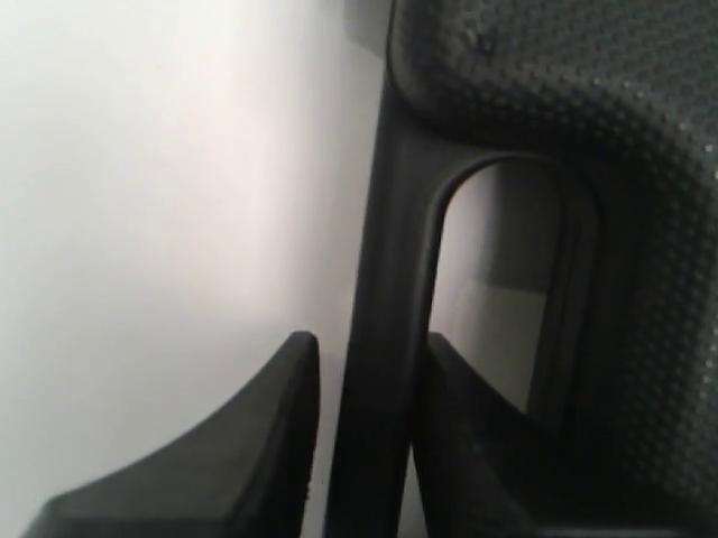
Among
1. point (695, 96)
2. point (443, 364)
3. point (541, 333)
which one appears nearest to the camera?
point (695, 96)

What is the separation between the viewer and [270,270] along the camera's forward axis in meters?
0.136

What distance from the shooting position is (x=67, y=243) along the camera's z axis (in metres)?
0.140

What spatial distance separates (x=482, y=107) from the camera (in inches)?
3.10

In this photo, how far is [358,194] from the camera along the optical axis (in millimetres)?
132

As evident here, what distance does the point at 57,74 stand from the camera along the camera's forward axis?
13.6 centimetres

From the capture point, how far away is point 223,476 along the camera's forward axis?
0.205 ft

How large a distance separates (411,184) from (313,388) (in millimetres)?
45

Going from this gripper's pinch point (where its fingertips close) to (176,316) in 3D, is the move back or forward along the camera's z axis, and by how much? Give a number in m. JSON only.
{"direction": "forward", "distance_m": 0.020}

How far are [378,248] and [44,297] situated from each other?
0.095 metres

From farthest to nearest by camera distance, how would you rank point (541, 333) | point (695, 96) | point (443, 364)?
point (541, 333), point (443, 364), point (695, 96)

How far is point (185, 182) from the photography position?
13.6 centimetres

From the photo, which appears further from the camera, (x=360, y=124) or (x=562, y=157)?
(x=360, y=124)

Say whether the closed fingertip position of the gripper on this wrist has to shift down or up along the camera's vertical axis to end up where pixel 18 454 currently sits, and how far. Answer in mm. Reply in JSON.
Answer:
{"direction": "down", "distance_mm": 21}

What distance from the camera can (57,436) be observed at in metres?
0.146

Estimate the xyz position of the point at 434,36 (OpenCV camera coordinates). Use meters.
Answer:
(0.011, -0.029, 0.077)

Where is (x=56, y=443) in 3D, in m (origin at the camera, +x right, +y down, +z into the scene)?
(-0.079, 0.051, 0.146)

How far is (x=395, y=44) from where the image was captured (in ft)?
0.277

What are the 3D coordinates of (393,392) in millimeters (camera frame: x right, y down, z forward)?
(6, 27, 101)

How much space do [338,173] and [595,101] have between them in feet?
0.224

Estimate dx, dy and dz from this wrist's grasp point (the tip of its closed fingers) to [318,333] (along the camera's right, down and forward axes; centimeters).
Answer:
(-1.1, -1.2, 1.7)

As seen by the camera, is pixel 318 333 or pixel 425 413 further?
pixel 318 333

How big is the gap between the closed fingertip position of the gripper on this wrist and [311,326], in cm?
2.5

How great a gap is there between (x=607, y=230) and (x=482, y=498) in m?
0.047

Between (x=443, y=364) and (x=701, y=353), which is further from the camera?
(x=443, y=364)

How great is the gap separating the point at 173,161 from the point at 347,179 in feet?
0.141

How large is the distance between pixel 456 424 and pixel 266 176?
78mm
